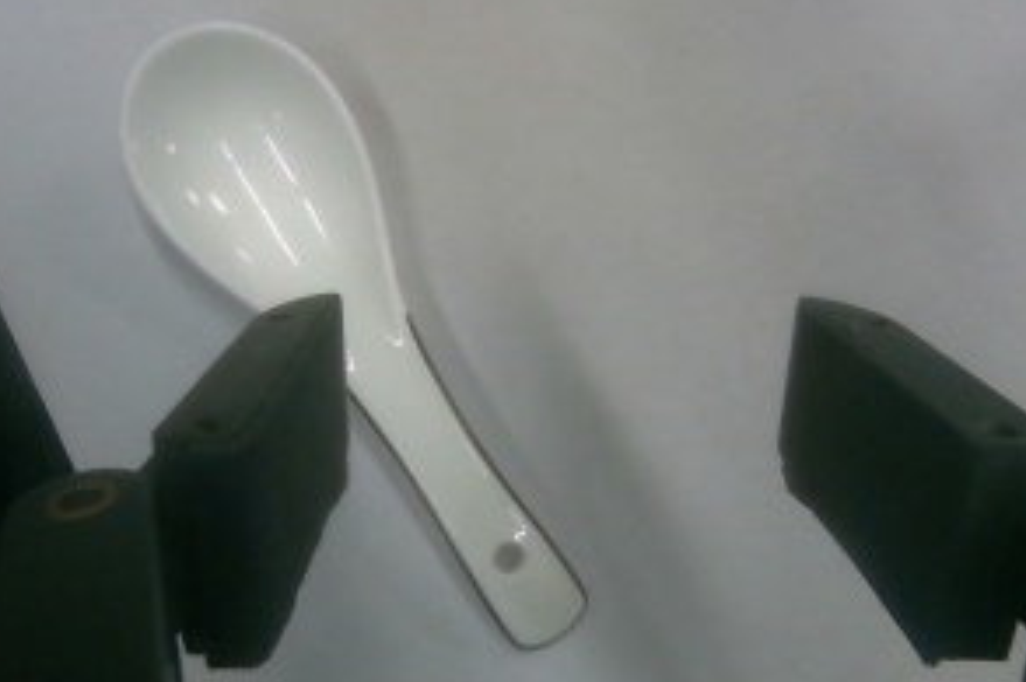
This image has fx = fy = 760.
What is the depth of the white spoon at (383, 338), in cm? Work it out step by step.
Physical size ≈ 13.2 cm
Endpoints: (162, 44), (582, 604)
Size in pixels = √((582 − 162)² + (604 − 44)²) = 700 px
Depth = focal length × physical size / size in pixels = 760 × 13.2 / 700 = 14.3 cm
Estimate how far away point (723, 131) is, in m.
0.17
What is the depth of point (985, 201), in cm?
16.7
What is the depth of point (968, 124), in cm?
16.9
